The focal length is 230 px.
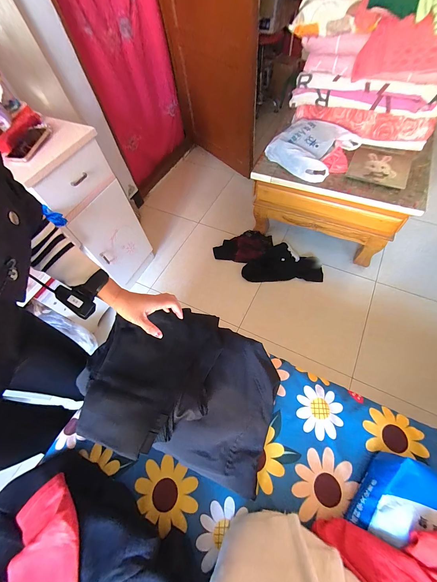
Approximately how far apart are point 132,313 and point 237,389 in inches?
11.41

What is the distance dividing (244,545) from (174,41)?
2396 millimetres

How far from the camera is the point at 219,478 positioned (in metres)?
0.494

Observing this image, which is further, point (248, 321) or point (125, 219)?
point (248, 321)

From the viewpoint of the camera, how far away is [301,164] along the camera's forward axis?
112.1 centimetres

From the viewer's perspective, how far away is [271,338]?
4.327 ft

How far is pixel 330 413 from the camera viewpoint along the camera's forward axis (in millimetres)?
612

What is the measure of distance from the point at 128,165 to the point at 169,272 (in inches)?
31.42

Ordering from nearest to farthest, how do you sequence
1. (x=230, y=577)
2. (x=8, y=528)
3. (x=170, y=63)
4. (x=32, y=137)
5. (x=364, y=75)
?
(x=230, y=577)
(x=8, y=528)
(x=32, y=137)
(x=364, y=75)
(x=170, y=63)

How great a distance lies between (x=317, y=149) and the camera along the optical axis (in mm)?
1181

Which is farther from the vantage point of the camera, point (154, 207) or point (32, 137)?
point (154, 207)

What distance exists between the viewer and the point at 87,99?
123.7 centimetres

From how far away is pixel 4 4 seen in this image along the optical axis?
0.875m

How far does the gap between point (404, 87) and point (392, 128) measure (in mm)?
160

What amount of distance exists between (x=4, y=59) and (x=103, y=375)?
121.7 centimetres

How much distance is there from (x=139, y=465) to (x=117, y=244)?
0.988 meters

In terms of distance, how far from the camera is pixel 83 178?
92.5 cm

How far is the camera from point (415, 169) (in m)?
1.111

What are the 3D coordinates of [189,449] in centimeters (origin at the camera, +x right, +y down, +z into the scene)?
(-6.3, 34.9, 50.2)

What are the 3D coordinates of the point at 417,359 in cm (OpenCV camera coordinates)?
(105.8, 36.9, 119.8)

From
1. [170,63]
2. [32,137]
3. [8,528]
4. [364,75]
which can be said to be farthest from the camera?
[170,63]

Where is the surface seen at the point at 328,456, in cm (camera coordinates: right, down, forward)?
(27.4, 41.4, 56.0)

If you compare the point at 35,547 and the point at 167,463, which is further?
the point at 167,463
